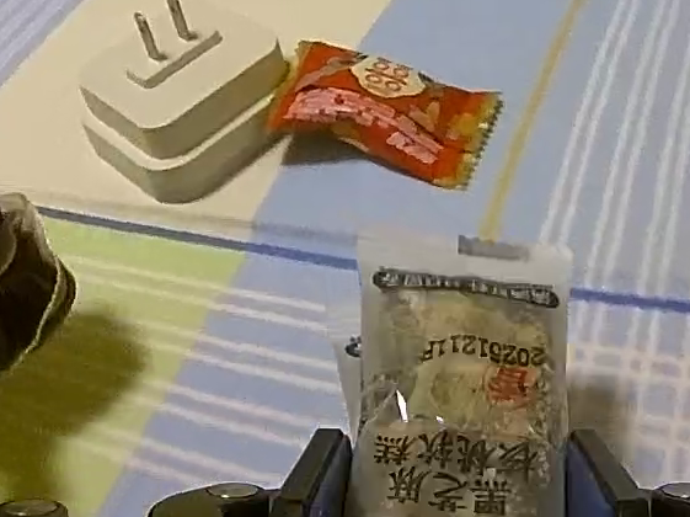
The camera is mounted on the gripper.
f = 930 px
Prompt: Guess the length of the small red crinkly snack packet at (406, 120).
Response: It measures roughly 6.5 cm.

